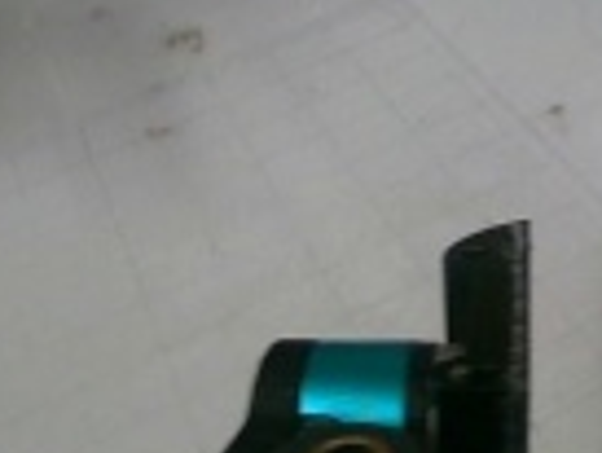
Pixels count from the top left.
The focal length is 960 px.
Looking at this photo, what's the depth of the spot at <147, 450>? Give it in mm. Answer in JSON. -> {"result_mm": 245}
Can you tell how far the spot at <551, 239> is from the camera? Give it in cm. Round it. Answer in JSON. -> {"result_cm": 26}
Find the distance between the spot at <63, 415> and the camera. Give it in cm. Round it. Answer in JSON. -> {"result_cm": 26}
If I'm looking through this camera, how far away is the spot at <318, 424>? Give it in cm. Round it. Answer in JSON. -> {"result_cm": 8}
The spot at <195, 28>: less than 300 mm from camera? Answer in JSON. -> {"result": false}
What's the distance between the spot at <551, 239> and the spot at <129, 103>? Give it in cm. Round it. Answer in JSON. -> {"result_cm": 17}
